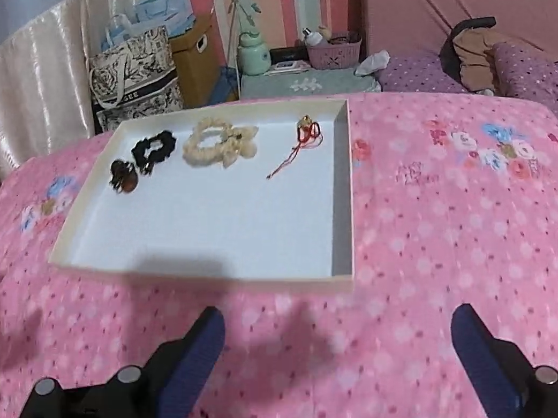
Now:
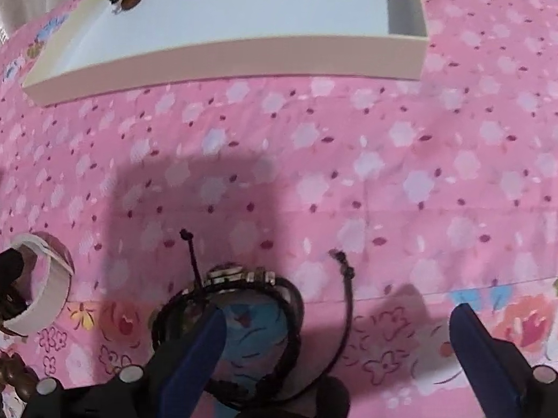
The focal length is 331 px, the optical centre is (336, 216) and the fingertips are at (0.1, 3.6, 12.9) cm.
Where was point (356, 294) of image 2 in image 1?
out of view
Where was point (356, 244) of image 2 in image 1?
[308, 417]
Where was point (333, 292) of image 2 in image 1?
out of view
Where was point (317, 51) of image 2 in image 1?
[277, 283]
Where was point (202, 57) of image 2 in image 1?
[194, 282]
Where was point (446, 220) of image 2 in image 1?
[366, 400]
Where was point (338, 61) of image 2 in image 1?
[293, 286]
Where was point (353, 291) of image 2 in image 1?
out of view
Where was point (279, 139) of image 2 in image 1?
[256, 348]
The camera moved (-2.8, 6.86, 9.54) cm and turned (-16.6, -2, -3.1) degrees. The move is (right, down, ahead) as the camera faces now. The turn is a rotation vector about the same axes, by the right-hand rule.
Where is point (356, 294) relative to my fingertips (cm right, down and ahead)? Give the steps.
Same point in image 1: out of view, so can't triangulate
Depth by eye ~ 14.2 cm
Right of the camera = (x - centre x) * depth / focal length = (356 - 336) * 14.2 / 331 = 0.9 cm
Down from the camera = (y - centre y) * depth / focal length = (294 - 216) * 14.2 / 331 = 3.3 cm
From the fingertips = (right, down, depth) - fingertips = (0.9, 3.3, 14.2) - (0.1, 3.6, 12.9) = (0.8, -0.3, 1.3) cm
Between the fingers? maybe
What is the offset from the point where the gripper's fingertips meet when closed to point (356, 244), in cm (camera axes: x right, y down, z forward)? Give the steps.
Same point in image 1: (308, 417)
Lens distortion: too large to triangulate
Depth by eye ~ 15.0 cm
Right of the camera = (x - centre x) * depth / focal length = (356 - 336) * 15.0 / 331 = 0.9 cm
Down from the camera = (y - centre y) * depth / focal length = (244 - 216) * 15.0 / 331 = 1.3 cm
From the fingertips = (right, down, depth) - fingertips = (0.9, 1.3, 15.0) - (0.1, 3.6, 12.9) = (0.8, -2.3, 2.1) cm
Between the fingers? no
